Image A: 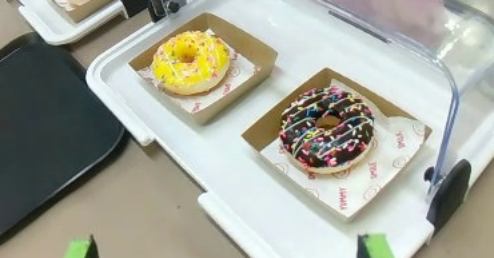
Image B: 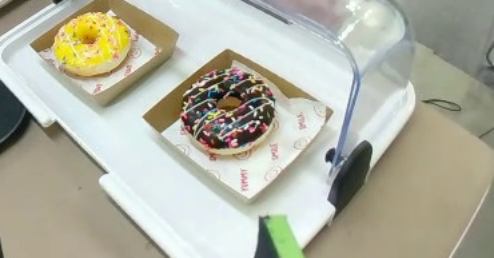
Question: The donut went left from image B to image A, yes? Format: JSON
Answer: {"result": "no"}

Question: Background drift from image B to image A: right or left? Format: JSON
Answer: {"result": "right"}

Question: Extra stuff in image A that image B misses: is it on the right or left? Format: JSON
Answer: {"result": "left"}

